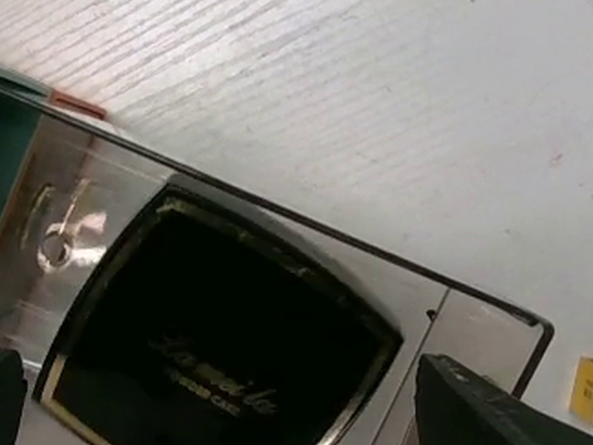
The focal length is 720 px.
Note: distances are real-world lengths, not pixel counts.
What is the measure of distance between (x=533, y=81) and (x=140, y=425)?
20.2cm

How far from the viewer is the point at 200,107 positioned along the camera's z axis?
28.1cm

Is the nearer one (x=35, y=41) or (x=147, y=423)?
(x=147, y=423)

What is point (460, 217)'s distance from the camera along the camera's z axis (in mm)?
289

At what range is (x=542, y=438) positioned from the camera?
0.315 feet

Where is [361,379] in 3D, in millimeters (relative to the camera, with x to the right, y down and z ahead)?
(15, 37, 168)

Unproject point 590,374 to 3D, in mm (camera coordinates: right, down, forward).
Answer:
(115, 60, 285)

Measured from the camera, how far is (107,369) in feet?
0.538

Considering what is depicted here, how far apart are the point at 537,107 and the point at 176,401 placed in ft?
0.627

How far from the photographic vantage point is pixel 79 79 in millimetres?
278

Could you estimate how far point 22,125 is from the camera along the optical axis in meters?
0.201

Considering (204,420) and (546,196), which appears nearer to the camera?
(204,420)

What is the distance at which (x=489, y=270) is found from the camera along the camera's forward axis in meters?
0.291

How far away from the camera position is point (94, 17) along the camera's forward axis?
27.7cm

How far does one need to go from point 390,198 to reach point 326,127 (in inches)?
1.47

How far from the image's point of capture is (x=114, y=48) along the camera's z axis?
0.278m

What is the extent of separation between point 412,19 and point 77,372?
188mm

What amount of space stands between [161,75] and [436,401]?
0.617ft

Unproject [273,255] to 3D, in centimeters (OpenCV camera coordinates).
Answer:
(-0.5, 0.8, 16.2)

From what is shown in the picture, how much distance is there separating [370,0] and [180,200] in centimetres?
15.4

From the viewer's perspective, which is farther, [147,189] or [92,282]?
[147,189]
